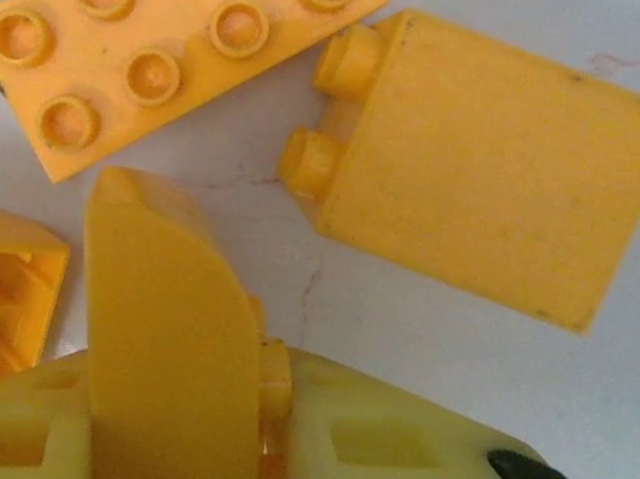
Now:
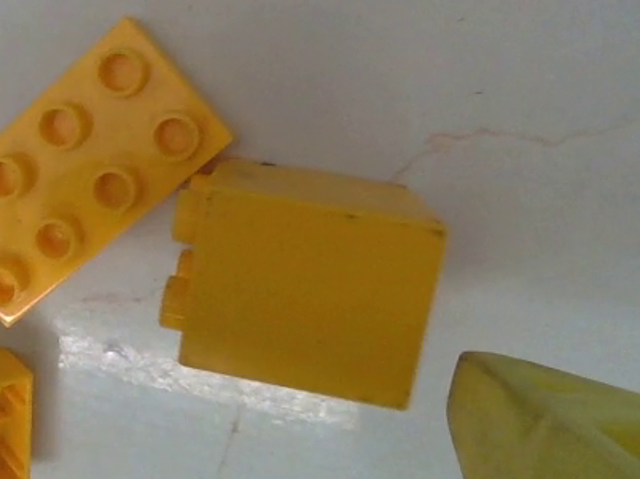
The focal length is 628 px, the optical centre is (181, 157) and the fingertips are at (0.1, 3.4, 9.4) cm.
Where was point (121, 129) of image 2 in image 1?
out of view
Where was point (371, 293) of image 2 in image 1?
[581, 177]
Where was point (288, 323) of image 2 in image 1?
[470, 200]
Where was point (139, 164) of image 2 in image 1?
[276, 4]
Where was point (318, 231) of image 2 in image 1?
[537, 88]
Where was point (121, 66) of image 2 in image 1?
out of view
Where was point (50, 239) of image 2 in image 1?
[144, 76]
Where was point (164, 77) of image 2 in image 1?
out of view
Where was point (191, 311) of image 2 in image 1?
[351, 168]
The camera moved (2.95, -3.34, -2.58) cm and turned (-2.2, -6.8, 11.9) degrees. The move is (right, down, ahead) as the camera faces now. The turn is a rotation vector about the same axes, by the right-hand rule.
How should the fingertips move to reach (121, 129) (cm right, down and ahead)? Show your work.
Match in image 1: out of view, so can't triangulate
Estimated depth: about 12.4 cm
Right of the camera = (x - centre x) * depth / focal length = (121 - 181) * 12.4 / 628 = -1.2 cm
Down from the camera = (y - centre y) * depth / focal length = (129 - 157) * 12.4 / 628 = -0.6 cm
Offset = (right, down, depth) - fingertips = (-1.2, -0.6, 12.4) - (0.1, 3.4, 9.4) = (-1.3, -4.0, 3.0) cm
Would the fingertips close on that exact spot? no
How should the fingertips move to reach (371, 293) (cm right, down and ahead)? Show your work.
Match in image 1: (581, 177)
Lens distortion: small
Without the rotation = (581, 177) rotated by (2.2, 6.8, -11.9) degrees = (688, 55)
Parallax in x = 688 - 371 = 317 px
Pixels from centre = 688 - 181 = 507 px
Depth = (focal length * move right - pixels from centre * move ahead) / parallax = (628 * 2.95 - 507 * (-2.58)) / 317 = (1852.6 - (-1308.06)) / 317 = 3160.66 / 317 = 10.0 cm
Right of the camera = (x - centre x) * depth / focal length = (371 - 181) * 10.0 / 628 = 3.0 cm
Down from the camera = (y - centre y) * depth / focal length = (293 - 157) * 10.0 / 628 = 2.2 cm
Offset = (right, down, depth) - fingertips = (3.0, 2.2, 10.0) - (0.1, 3.4, 9.4) = (2.9, -1.2, 0.6) cm
Would the fingertips close on that exact spot? maybe
